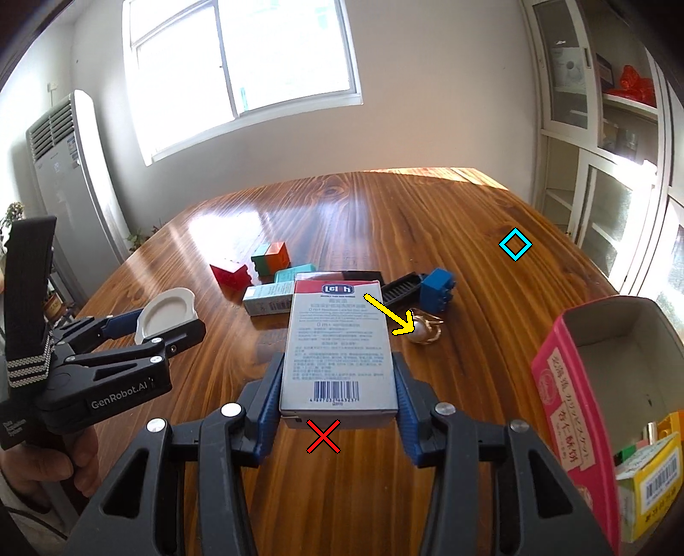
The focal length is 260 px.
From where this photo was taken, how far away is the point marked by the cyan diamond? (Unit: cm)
32.0
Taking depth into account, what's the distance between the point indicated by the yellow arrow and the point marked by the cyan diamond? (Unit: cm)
25.1
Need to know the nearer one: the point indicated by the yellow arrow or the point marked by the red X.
point marked by the red X
